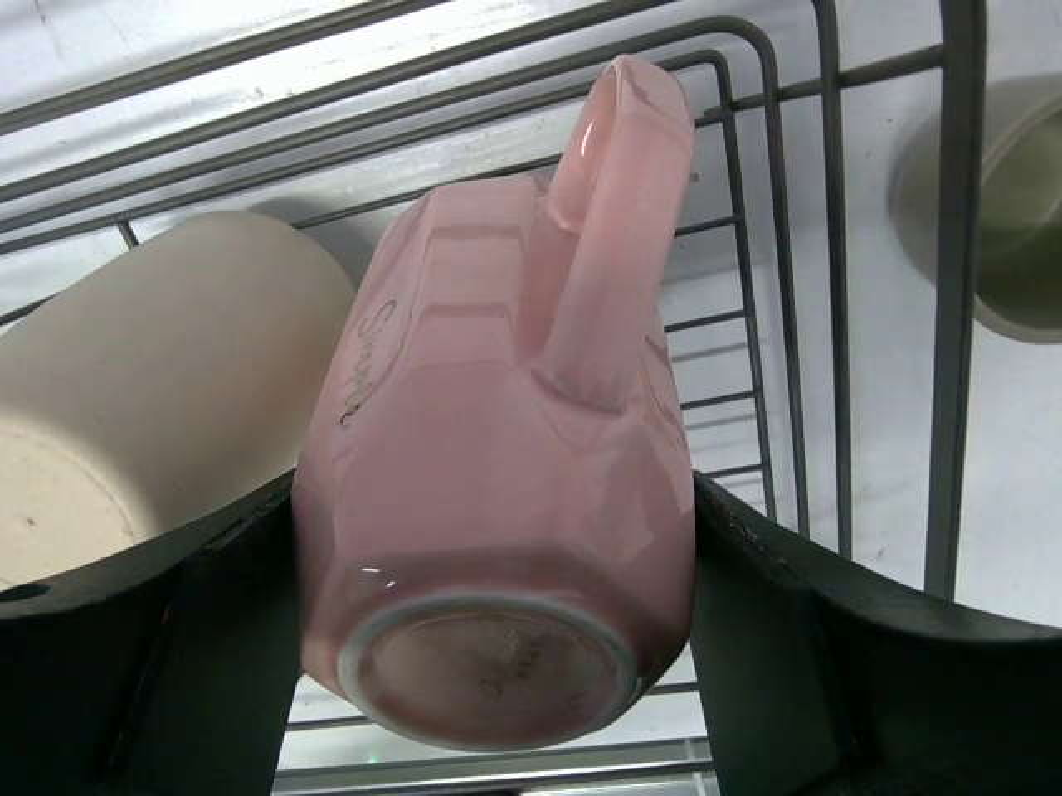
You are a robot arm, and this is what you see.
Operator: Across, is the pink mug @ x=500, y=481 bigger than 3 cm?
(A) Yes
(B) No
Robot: (A)
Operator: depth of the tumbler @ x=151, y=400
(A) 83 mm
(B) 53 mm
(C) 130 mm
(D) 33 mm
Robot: (C)
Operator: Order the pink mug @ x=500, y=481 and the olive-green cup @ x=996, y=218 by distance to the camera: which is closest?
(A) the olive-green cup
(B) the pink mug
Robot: (B)
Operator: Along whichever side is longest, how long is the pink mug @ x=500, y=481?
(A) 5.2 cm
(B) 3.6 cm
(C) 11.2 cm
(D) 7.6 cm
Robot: (C)
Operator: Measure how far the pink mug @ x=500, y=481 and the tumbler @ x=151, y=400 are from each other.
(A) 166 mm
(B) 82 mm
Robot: (B)
